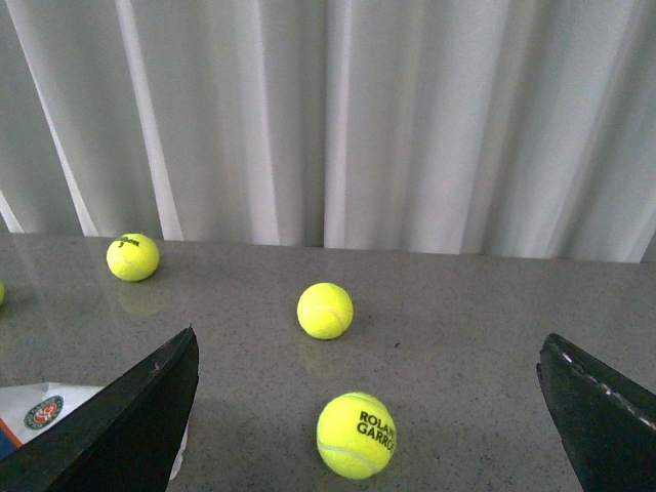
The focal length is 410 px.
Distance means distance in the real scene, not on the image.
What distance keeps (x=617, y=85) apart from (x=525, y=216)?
0.22 metres

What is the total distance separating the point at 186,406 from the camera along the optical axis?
0.09 metres

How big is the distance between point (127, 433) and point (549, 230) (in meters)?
0.71

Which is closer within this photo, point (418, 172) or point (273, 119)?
point (273, 119)

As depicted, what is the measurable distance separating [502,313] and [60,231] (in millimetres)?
757

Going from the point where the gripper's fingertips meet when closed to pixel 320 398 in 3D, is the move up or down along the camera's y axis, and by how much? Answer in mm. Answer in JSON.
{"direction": "down", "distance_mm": 131}

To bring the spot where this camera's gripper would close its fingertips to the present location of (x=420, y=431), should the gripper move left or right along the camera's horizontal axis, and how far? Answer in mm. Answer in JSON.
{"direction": "right", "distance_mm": 81}

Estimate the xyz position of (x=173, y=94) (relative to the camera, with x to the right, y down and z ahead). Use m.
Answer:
(-0.221, -0.223, 0.578)

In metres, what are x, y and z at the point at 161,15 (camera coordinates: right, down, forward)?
(-0.216, -0.304, 0.523)

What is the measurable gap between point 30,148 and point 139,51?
27.9 centimetres

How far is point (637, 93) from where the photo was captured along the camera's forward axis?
0.56 metres

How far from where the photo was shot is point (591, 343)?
507 mm

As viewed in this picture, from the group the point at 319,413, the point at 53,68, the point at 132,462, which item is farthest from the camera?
the point at 53,68

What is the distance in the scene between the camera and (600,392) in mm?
79

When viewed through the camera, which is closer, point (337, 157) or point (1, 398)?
point (1, 398)

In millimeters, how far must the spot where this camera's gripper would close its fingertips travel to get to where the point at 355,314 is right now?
449

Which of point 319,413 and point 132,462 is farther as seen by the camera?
point 319,413

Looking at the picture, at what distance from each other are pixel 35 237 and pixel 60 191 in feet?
0.31

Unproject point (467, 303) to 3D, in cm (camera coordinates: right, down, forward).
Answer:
(19.5, 7.4, 57.2)

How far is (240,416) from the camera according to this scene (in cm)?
40.3

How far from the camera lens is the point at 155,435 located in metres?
0.08

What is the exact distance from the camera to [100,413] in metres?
0.07

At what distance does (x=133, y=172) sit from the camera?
2.230 feet

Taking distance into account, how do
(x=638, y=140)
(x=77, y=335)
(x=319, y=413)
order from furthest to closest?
(x=638, y=140) > (x=77, y=335) > (x=319, y=413)

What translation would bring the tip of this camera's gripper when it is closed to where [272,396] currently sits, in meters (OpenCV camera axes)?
(-0.067, 0.129, 0.325)

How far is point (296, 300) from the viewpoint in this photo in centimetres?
56.6

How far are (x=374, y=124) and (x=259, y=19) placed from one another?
0.674ft
